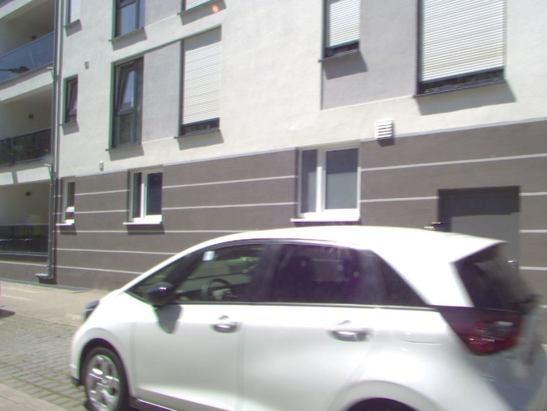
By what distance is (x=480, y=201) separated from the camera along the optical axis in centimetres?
649

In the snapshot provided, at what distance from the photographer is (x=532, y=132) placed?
6.00 meters

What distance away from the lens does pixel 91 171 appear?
13.1 metres

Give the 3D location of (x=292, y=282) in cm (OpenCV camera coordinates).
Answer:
(14, 51, 306)

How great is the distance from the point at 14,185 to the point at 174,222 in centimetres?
971

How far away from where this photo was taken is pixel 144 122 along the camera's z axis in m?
11.7

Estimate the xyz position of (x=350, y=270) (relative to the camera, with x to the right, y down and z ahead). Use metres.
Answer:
(0.59, 0.47, 3.36)

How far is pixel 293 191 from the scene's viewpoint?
339 inches

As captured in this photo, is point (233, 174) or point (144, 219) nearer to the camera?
point (233, 174)

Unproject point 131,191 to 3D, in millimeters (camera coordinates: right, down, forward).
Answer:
(-3587, -312, 12048)

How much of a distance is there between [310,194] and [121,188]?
233 inches

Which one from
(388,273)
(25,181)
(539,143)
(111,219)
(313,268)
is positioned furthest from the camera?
(25,181)

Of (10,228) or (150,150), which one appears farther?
(10,228)

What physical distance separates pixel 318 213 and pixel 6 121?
45.9ft

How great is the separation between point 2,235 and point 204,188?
34.8 ft

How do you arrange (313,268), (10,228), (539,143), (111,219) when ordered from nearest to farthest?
(313,268)
(539,143)
(111,219)
(10,228)

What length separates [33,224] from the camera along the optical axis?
49.6 feet

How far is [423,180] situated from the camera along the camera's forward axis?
6.96 m

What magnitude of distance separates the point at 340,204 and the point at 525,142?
324cm

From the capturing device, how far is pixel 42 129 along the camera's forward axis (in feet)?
59.9

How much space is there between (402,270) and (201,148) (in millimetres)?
8443

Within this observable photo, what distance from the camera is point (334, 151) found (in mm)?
8277

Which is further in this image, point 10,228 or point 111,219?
point 10,228
